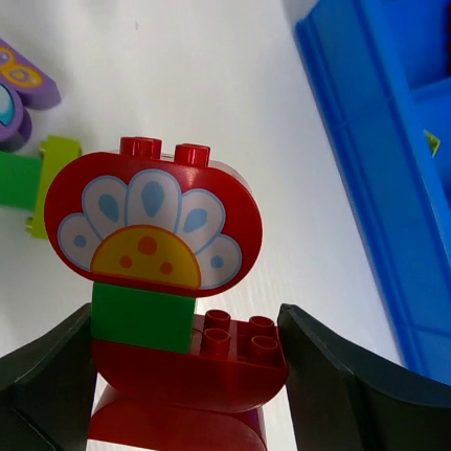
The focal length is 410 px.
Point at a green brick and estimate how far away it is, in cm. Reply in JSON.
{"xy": [131, 316], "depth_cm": 12.4}
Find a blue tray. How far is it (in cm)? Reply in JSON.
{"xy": [375, 54], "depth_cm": 24.3}
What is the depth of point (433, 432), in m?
0.054
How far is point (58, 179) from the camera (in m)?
0.114
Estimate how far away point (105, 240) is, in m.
0.118
